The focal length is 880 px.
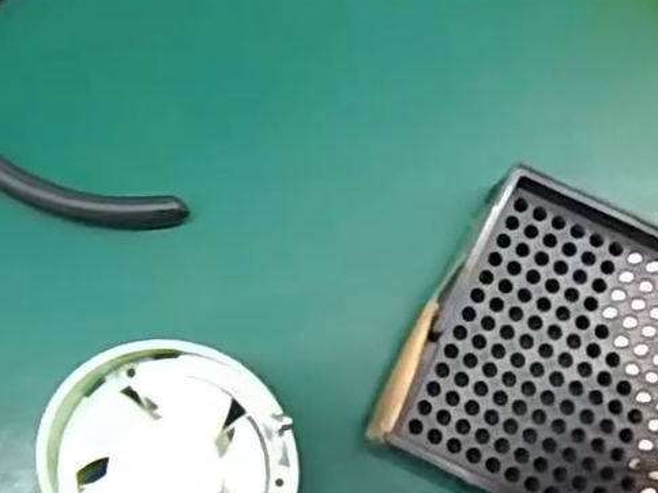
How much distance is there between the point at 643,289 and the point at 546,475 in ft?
0.201

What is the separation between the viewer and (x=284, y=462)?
0.733 feet

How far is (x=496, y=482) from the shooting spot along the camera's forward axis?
0.248 m

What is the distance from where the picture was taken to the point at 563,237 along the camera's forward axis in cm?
26.5

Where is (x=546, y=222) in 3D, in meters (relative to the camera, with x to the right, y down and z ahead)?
(0.063, -0.005, 0.266)

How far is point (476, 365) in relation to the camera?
255 mm

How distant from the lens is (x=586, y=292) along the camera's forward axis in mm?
262

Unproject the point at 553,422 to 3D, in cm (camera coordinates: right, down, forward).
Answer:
(6.3, 5.1, 25.2)

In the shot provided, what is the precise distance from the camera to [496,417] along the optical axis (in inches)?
9.90

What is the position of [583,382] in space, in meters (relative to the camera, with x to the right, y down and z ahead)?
(0.072, 0.040, 0.255)

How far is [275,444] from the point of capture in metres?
0.223

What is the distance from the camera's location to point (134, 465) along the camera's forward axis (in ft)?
0.675

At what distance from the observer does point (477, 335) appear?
257 millimetres
